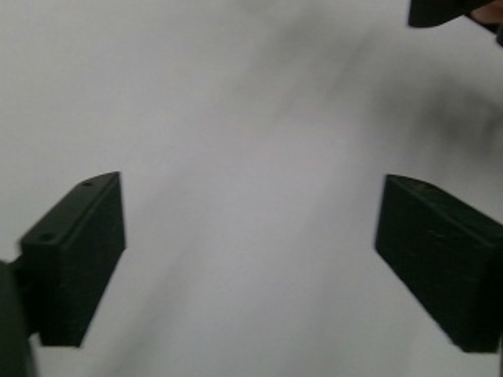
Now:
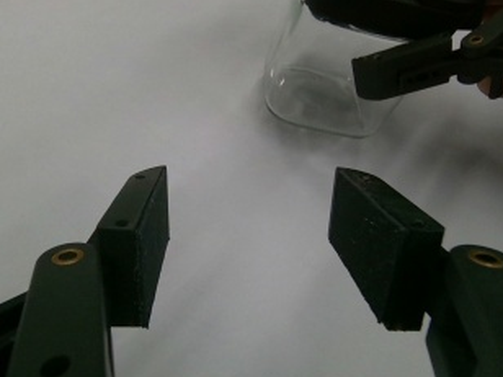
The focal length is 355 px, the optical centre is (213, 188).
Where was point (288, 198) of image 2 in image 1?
[180, 201]
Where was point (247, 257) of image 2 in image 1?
[136, 273]
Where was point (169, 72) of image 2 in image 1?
[41, 74]
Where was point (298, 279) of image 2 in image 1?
[193, 289]
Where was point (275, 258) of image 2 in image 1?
[167, 270]
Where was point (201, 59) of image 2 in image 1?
[80, 56]
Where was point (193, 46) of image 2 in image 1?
[70, 41]
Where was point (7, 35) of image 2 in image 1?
out of view
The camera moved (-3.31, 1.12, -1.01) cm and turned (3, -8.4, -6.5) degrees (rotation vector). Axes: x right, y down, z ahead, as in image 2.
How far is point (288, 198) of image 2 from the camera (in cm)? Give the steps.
Match in image 1: (180, 201)
Lens distortion: small
Without the rotation = (180, 201) rotated by (-3, 8.4, 6.5) degrees = (230, 219)
Shift in x = 230 - 288 = -58 px
Pixels from centre = 230 - 213 = 17 px
Depth = (focal length * move right - pixels from centre * move ahead) / shift = (355 * (-3.31) - 17 * (-1.01)) / (-58) = (-1175.05 - (-17.17)) / (-58) = -1157.88 / (-58) = 20.0 cm
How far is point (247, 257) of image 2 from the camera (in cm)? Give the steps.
Match in image 1: (136, 273)
Lens distortion: small
Without the rotation = (136, 273) rotated by (-3, 8.4, 6.5) degrees = (178, 284)
Shift in x = 178 - 247 = -69 px
Pixels from centre = 178 - 213 = -35 px
Depth = (focal length * move right - pixels from centre * move ahead) / shift = (355 * (-3.31) - (-35) * (-1.01)) / (-69) = (-1175.05 - 35.35) / (-69) = -1210.4 / (-69) = 17.5 cm
